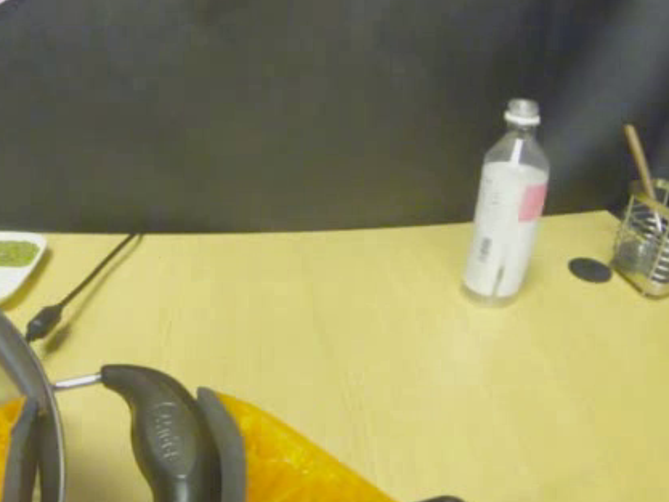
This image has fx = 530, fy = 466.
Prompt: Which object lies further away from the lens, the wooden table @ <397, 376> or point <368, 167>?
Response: point <368, 167>

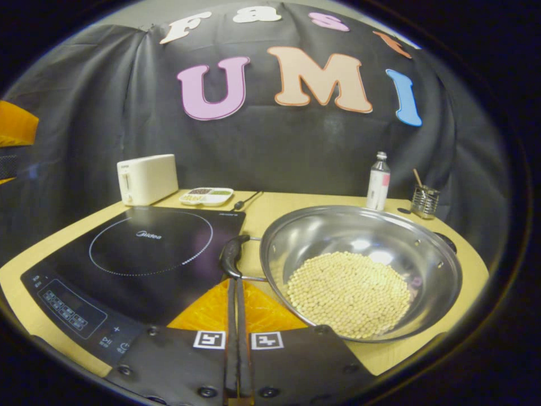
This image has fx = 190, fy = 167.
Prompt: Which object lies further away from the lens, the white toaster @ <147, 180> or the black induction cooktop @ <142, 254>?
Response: white toaster

